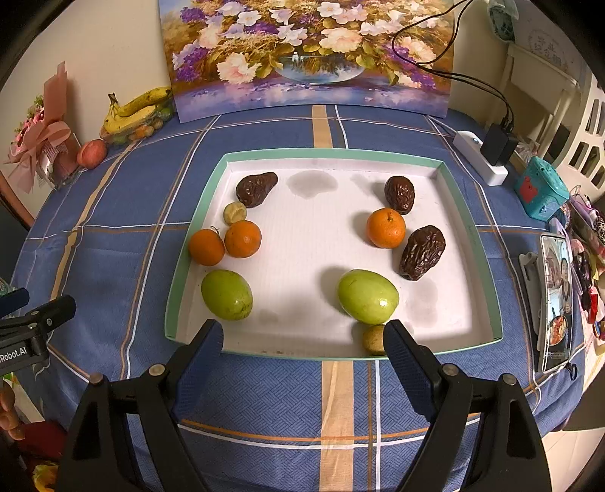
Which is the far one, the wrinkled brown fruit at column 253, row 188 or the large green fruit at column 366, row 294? wrinkled brown fruit
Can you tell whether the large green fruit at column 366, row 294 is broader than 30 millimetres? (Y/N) Y
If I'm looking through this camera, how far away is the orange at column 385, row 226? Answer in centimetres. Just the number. 19.8
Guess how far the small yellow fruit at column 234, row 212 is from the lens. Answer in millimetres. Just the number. 228
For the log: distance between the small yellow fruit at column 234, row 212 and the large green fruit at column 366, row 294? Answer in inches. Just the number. 6.0
